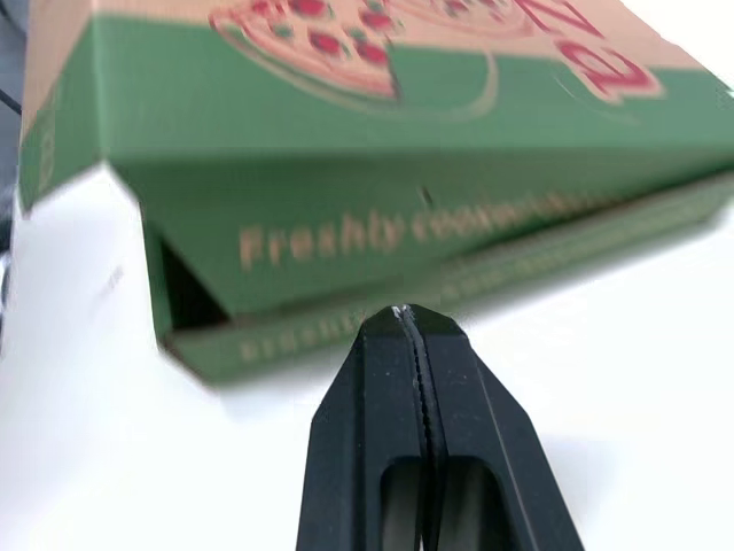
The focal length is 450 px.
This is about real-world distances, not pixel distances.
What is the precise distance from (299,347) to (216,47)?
0.298 feet

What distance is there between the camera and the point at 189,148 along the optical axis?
7.9 centimetres

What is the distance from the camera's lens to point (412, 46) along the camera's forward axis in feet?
0.404

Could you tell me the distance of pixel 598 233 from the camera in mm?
153

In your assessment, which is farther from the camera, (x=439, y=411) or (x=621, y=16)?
(x=621, y=16)

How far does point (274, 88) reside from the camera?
9.5 centimetres

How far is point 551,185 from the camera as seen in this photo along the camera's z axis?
0.415 feet

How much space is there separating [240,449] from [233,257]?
0.081 meters

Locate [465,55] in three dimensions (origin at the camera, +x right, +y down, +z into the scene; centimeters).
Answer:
(2.9, -6.4, 13.0)

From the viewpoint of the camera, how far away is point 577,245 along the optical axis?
0.155 meters

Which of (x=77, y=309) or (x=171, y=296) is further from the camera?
(x=77, y=309)

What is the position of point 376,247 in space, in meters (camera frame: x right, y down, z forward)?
(0.003, -0.008, 0.118)

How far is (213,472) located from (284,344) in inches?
1.93

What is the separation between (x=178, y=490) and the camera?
14.6 cm

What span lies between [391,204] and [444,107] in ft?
0.093

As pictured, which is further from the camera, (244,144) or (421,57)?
(421,57)

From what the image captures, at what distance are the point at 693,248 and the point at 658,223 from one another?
0.028m

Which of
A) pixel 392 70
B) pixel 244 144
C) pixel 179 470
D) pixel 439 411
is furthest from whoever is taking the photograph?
pixel 179 470

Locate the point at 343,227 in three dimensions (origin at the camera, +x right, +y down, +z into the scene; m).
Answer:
(-0.005, -0.012, 0.107)

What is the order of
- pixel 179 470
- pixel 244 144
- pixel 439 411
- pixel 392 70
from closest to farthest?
pixel 439 411, pixel 244 144, pixel 392 70, pixel 179 470

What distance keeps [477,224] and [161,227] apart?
8.2cm

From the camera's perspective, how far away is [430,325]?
0.081m

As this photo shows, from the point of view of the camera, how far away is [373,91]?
0.105 m
